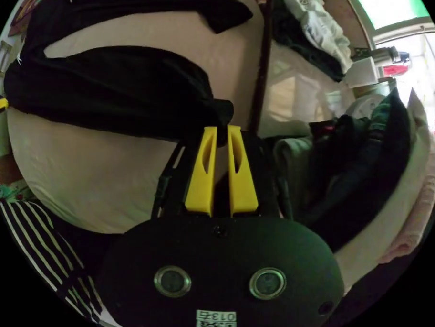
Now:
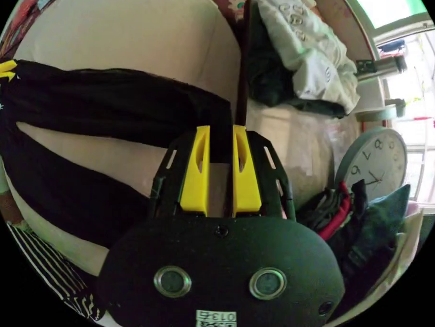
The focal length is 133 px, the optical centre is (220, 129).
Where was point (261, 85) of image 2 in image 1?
[281, 28]
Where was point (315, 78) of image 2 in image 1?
[315, 26]
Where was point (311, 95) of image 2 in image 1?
[313, 39]
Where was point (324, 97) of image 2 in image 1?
[323, 46]
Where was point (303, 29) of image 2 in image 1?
[308, 7]
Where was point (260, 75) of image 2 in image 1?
[281, 21]
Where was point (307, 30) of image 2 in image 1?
[311, 8]
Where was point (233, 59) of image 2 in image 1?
[259, 22]
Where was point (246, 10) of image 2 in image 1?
out of view
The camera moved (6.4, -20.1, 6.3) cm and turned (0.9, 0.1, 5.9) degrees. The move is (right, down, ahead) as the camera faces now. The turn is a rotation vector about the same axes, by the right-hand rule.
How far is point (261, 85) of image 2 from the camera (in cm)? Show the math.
Same point in image 1: (281, 28)
Lens distortion: too large to triangulate
Depth by eye ≈ 21.2 cm
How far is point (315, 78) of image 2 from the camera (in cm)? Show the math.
Same point in image 1: (315, 26)
Lens distortion: too large to triangulate
Depth by eye ≈ 15.9 cm
